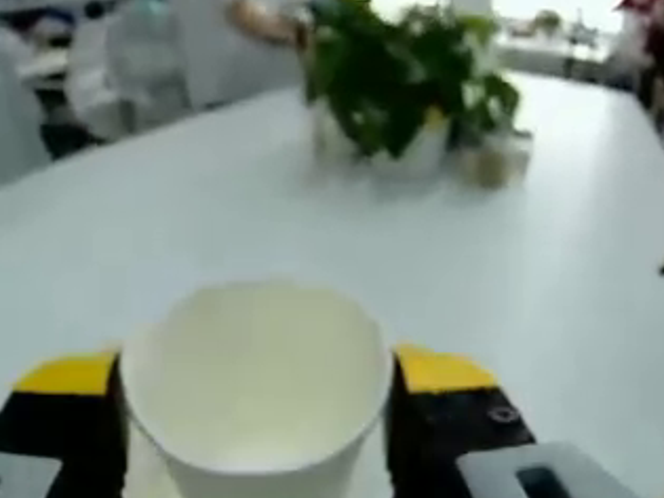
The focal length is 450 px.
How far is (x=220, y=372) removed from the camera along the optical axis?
102 mm

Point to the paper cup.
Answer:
(256, 429)

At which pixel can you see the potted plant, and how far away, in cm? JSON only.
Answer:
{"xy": [405, 77], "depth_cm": 59.8}

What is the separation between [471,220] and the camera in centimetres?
64.7

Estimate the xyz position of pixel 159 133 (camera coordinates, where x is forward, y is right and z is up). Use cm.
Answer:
(97.6, -40.4, 26.6)

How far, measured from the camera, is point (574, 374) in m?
0.388

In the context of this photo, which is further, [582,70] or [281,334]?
[582,70]

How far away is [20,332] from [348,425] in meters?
0.455

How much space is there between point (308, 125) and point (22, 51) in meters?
4.077

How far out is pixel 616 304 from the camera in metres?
0.469

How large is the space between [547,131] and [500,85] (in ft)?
1.487

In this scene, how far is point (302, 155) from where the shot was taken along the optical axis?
2.810ft

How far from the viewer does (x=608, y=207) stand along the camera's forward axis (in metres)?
0.674

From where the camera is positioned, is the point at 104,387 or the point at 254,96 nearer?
the point at 104,387

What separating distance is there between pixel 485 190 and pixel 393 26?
0.310 meters

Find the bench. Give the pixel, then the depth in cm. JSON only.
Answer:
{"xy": [51, 256], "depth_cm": 52.4}

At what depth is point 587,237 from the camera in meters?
0.599

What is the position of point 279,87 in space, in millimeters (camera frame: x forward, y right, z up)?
(1423, -168, 535)

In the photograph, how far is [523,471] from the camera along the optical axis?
6.2 centimetres

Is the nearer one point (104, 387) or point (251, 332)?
point (104, 387)
